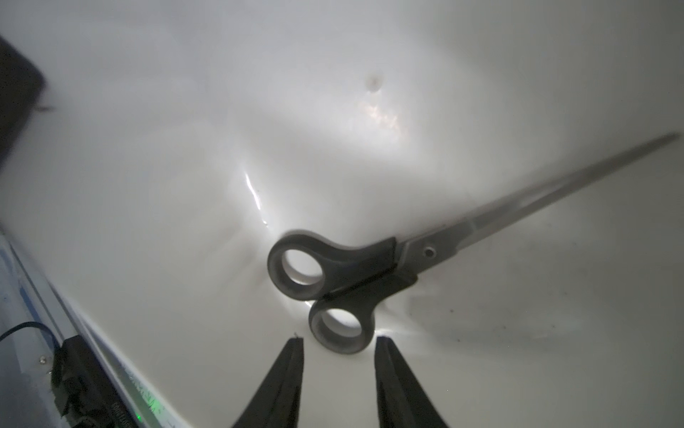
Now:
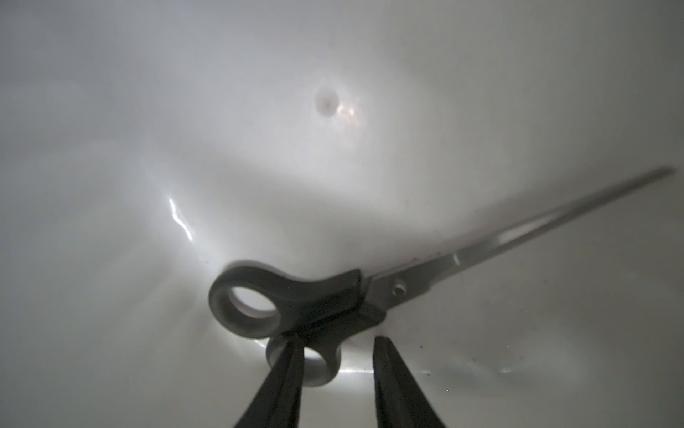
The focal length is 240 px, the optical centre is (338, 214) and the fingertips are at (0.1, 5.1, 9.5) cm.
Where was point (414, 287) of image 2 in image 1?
[443, 250]
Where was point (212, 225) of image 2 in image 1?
[275, 193]
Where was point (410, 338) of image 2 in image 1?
[441, 302]
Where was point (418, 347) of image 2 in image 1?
[448, 311]
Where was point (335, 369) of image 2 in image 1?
[370, 334]
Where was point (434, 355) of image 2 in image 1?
[463, 320]
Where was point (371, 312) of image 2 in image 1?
[404, 275]
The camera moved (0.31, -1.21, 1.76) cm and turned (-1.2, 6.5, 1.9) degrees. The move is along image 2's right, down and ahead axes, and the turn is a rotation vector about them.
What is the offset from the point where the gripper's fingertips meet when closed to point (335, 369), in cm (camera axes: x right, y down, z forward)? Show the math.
Match in image 1: (370, 334)
Lens distortion: small
Without the rotation = (370, 334) rotated by (1.2, -6.5, -1.9) degrees = (346, 326)
Disparity in y = 326 − 369 = -43 px
Pixels from centre = 326 − 214 = 112 px
Depth = (focal length × move down − pixels from centre × move ahead) ÷ disparity = (240 × (-1.21) − 112 × 1.76) ÷ (-43) = (-290.4 − 197.12) ÷ (-43) = -487.52 ÷ (-43) = 11.3 cm
Right of the camera ≈ -0.1 cm
Down from the camera ≈ 6.8 cm
From the fingertips = (right, down, depth) − fingertips = (-0.1, 6.8, 11.3) − (0.1, 5.1, 9.5) = (-0.2, 1.7, 1.8) cm
Between the fingers? no
